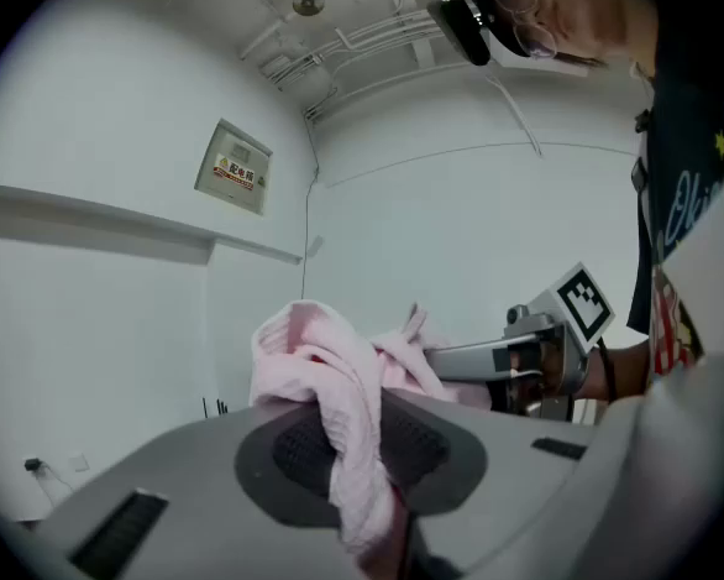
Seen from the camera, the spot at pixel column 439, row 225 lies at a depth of 107.9 cm.
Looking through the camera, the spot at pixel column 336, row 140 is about 143.2 cm away.
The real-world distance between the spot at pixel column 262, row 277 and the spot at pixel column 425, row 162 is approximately 132.9 cm.
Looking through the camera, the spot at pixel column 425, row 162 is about 111.7 cm away.
